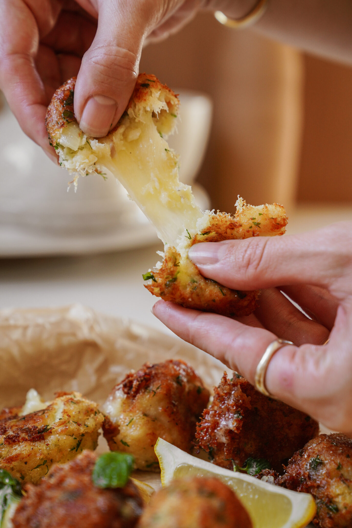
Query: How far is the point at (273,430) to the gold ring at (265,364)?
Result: I get 6.1 centimeters.
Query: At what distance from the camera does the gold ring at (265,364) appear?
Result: About 26.6 centimeters from the camera.
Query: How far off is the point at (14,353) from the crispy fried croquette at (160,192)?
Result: Roughly 14.6 centimeters.
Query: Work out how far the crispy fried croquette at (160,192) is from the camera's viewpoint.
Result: 32.3 centimeters.
